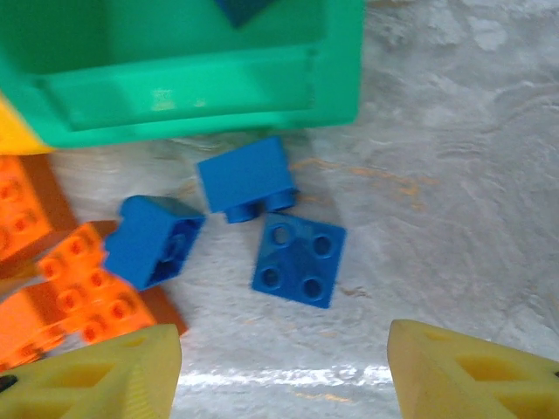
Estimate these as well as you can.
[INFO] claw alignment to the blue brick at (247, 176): left by 1.3 cm, up by 3.1 cm
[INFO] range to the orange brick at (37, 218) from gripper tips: 12.5 cm
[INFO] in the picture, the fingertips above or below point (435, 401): above
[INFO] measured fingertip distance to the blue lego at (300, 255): 4.0 cm
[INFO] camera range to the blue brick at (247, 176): 12.1 cm
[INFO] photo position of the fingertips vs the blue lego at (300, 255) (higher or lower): lower
